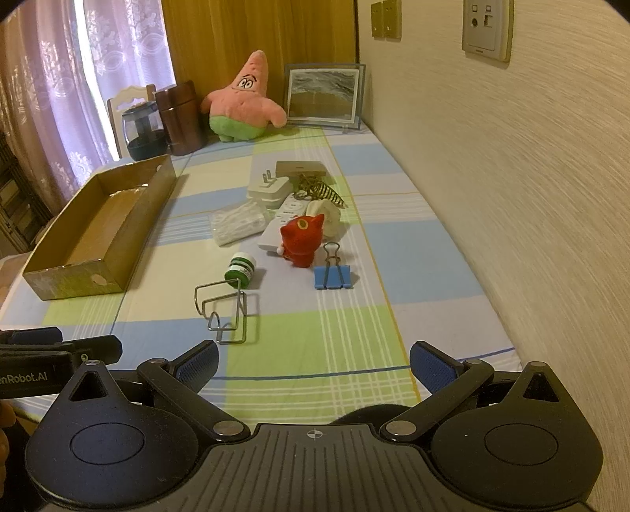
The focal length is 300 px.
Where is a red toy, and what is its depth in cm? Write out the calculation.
Pixel: (302, 233)
Opposite edges: (282, 236), (321, 241)
Size in the image = √((321 − 282)² + (241 − 236)²) = 39 px
Real size ≈ 4.3 cm
Distance = focal length × real size ÷ size in the image = 300 × 4.3 ÷ 39 = 33.1 cm
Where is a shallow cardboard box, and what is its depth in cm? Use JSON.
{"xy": [88, 253], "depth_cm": 42.1}
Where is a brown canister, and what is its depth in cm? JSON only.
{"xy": [176, 102], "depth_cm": 58.7}
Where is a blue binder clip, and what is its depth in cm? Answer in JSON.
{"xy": [333, 276], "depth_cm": 32.9}
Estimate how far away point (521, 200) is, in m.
0.224
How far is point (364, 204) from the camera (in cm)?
44.4
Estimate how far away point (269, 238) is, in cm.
37.3
